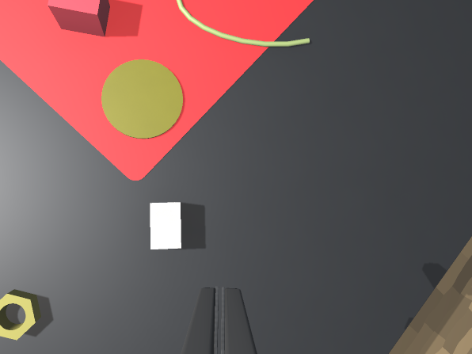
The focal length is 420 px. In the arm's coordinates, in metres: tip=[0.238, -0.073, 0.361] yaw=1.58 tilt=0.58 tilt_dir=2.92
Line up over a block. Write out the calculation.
Block: pixel (165, 226)
Where the gripper would land: (178, 229)
Offset right in the image ~ -0.012 m
Offset up in the image ~ 0.003 m
Image right, in the arm's axes = (cos(yaw), sin(yaw)) = (cos(1.58), sin(1.58)) = (-0.009, 1.000)
Image up, in the arm's axes = (-sin(yaw), cos(yaw)) = (-1.000, -0.009)
Move = offset right * image right + offset up * image up = -0.012 * (-0.009, 1.000) + 0.003 * (-1.000, -0.009) = (-0.003, -0.012) m
Goal = tip + move = (0.238, -0.073) + (-0.003, -0.012) = (0.235, -0.085) m
Length of the move = sqrt((-0.003)**2 + (-0.012)**2) = 0.012 m
Lined up to begin with (within 0.02 m)? 0.012 < 0.02, so yes
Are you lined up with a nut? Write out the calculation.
Nut: pixel (5, 324)
Where the gripper would land: (178, 229)
Offset right in the image ~ -0.162 m
Offset up in the image ~ -0.094 m
Image right, in the arm's axes = (cos(yaw), sin(yaw)) = (cos(1.58), sin(1.58)) = (-0.009, 1.000)
Image up, in the arm's axes = (-sin(yaw), cos(yaw)) = (-1.000, -0.009)
Move = offset right * image right + offset up * image up = -0.162 * (-0.009, 1.000) + (-0.094) * (-1.000, -0.009) = (0.095, -0.161) m
Goal = tip + move = (0.238, -0.073) + (0.095, -0.161) = (0.333, -0.234) m
Length of the move = sqrt(0.095**2 + (-0.161)**2) = 0.187 m
Lined up (within 0.02 m)? 0.187 >= 0.02, so no
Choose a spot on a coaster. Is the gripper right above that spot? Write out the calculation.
Coaster: pixel (142, 99)
Where the gripper would land: (178, 229)
Offset right in the image ~ -0.041 m
Offset up in the image ~ 0.133 m
Image right, in the arm's axes = (cos(yaw), sin(yaw)) = (cos(1.58), sin(1.58)) = (-0.009, 1.000)
Image up, in the arm's axes = (-sin(yaw), cos(yaw)) = (-1.000, -0.009)
Move = offset right * image right + offset up * image up = -0.041 * (-0.009, 1.000) + 0.133 * (-1.000, -0.009) = (-0.133, -0.042) m
Goal = tip + move = (0.238, -0.073) + (-0.133, -0.042) = (0.105, -0.115) m
Length of the move = sqrt((-0.133)**2 + (-0.042)**2) = 0.139 m
Lined up (within 0.02 m)? 0.139 >= 0.02, so no
